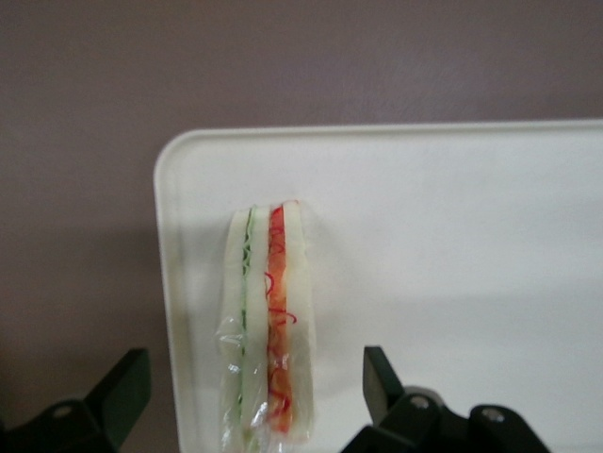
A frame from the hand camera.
Prompt: whats closer to the camera the sandwich near (266, 326) or point (182, 195)
Response: the sandwich near (266, 326)

Prompt: From the camera, how far is point (560, 14)?
Response: approximately 23.8 centimeters

Prompt: Camera-to-point (108, 355) range?
Response: approximately 28.1 centimeters

Prompt: Camera distance of point (415, 86)?
Response: approximately 24.6 centimeters

Prompt: What depth would a depth sensor at the camera report for point (551, 341)?
Response: approximately 27.1 centimeters

Prompt: how far is it the sandwich near (266, 326) to point (428, 162)
Response: approximately 15.4 centimeters

Prompt: Depth estimate for point (428, 162), please.
Response: approximately 25.2 centimeters

